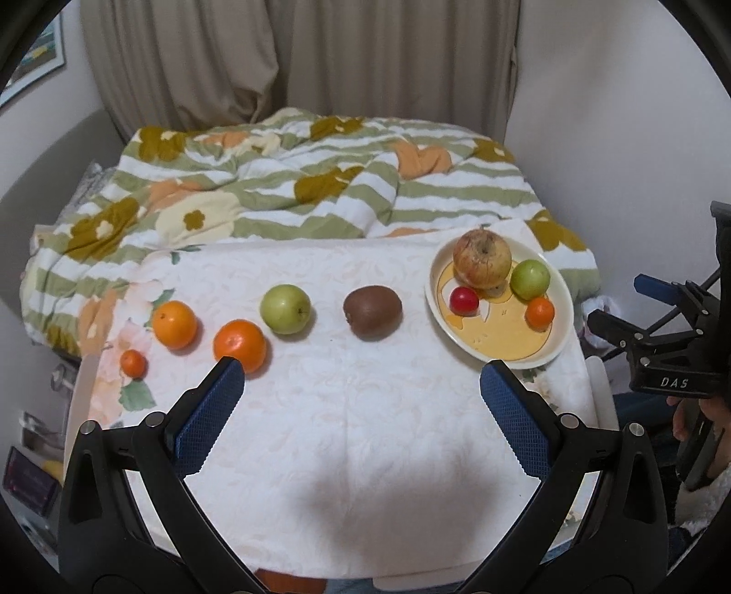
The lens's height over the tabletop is 27.9 centimeters.
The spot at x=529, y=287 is 3.6 centimeters above the tabletop.
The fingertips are 15.4 centimeters off the tabletop.
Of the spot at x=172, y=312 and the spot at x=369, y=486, the spot at x=369, y=486 is lower.
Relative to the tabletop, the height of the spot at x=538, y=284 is 4.2 centimeters.
